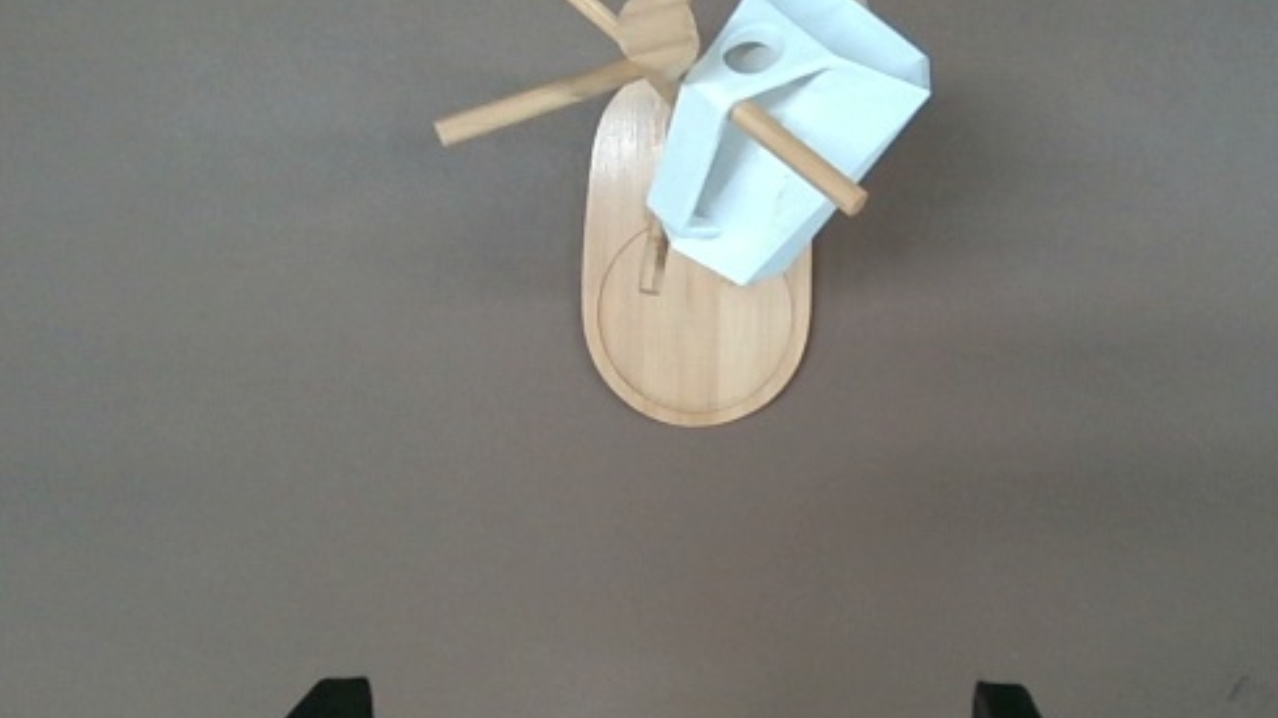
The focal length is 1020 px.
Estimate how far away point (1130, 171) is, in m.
0.605
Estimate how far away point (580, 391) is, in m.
0.628
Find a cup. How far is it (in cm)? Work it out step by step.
Position in the image: (805, 116)
Edge pixels: (697, 259), (860, 3)
Apparent size = √((860 - 697)² + (259 - 3)²) = 303 px
Real size ≈ 11.9 cm
Distance = focal length · real size / apparent size = 1020 · 11.9 / 303 = 40.1 cm
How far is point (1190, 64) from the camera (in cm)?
59.6
